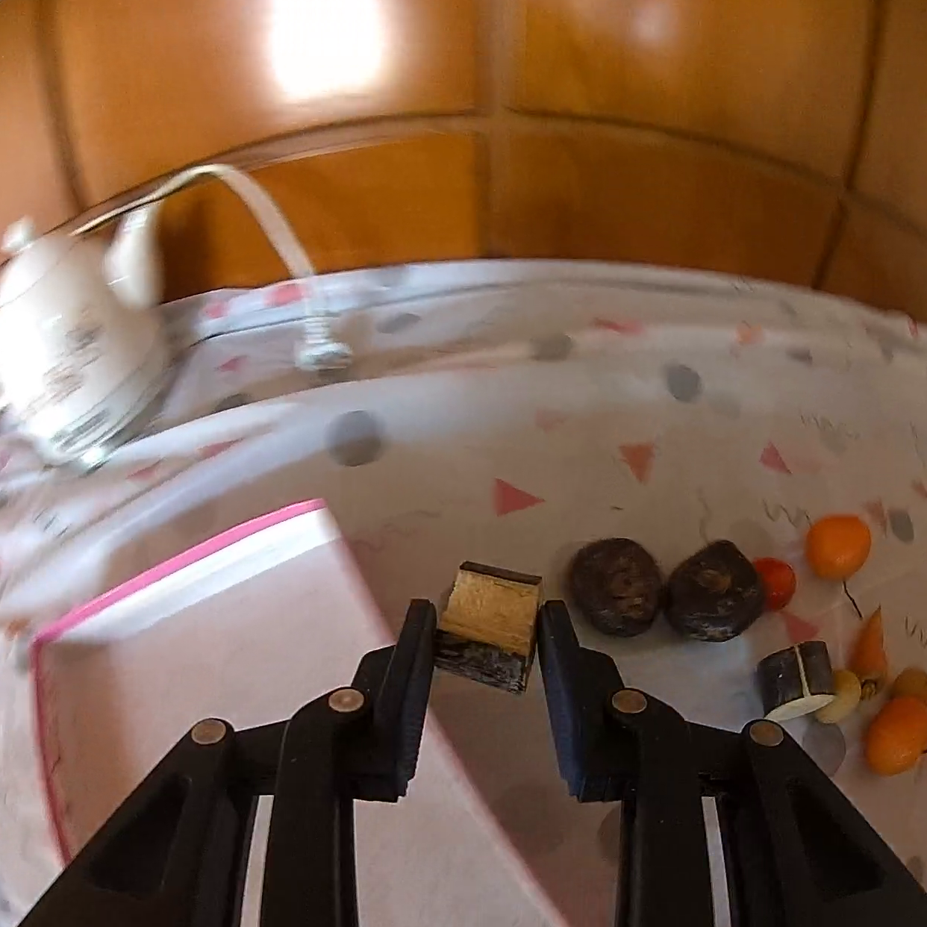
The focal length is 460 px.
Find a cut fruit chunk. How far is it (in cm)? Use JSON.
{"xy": [488, 624], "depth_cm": 11.5}
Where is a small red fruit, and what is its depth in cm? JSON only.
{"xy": [775, 581], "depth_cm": 18.4}
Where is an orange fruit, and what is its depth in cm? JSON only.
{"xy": [837, 543], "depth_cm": 19.1}
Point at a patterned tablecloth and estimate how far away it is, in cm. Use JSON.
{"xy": [637, 389], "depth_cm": 29.2}
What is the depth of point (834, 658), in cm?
17.8
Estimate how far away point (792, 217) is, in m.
0.333
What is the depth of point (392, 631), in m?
0.190
